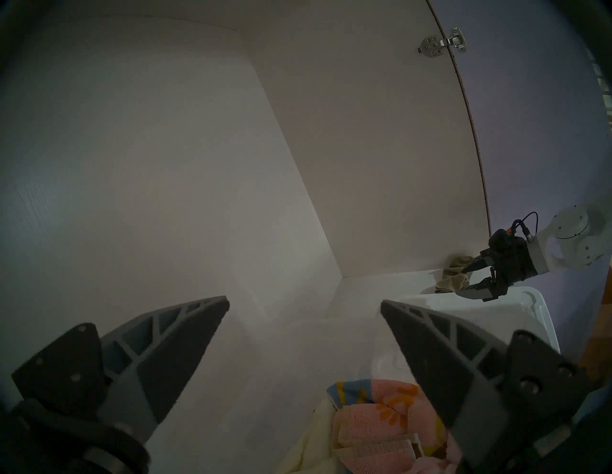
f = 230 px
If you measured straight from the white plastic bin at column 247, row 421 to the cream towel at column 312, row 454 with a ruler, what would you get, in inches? approx. 7.1 inches
